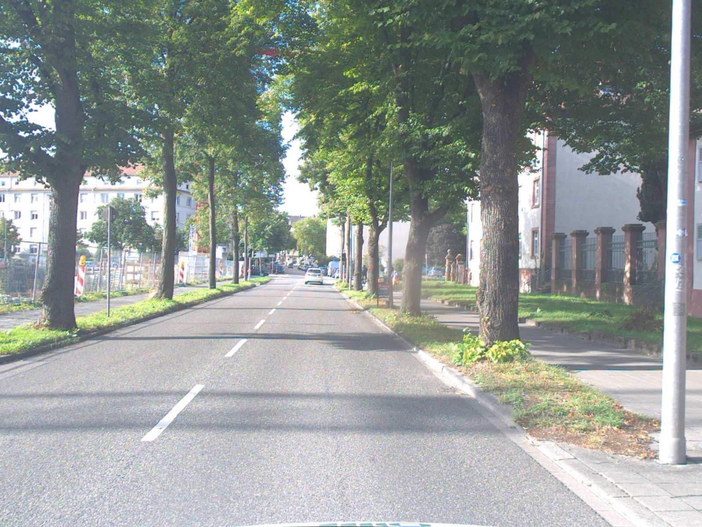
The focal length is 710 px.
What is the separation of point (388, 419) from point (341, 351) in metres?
6.34

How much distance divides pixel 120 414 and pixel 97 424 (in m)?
0.46

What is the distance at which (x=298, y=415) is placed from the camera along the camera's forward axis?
7.48 metres

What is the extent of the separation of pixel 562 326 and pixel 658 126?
5353 millimetres

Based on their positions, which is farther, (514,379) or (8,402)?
(514,379)

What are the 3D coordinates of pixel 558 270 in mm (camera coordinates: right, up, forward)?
(12929, -409, 44466)

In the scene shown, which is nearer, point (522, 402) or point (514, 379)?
point (522, 402)

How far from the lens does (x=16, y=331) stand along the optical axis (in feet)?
50.0

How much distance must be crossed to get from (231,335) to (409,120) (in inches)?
319

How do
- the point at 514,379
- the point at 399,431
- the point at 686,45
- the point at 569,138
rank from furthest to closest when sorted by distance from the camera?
the point at 569,138 → the point at 514,379 → the point at 399,431 → the point at 686,45

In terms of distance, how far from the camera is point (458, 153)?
65.1 feet

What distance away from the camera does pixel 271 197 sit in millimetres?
51911

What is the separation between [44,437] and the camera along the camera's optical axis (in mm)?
6356

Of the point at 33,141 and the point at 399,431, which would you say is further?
the point at 33,141

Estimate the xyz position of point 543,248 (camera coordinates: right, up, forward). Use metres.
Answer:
(12.66, 0.93, 46.93)

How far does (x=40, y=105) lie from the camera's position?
51.5 feet

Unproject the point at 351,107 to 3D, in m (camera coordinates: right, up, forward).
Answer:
(0.00, 6.30, 29.99)

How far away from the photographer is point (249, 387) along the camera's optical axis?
932 cm

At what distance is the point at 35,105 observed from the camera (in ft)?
52.7

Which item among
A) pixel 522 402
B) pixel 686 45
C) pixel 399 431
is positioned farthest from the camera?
pixel 522 402

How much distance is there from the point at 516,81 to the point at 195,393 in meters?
6.72

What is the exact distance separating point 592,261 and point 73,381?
138 feet

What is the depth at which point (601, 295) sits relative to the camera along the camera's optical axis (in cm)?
3742
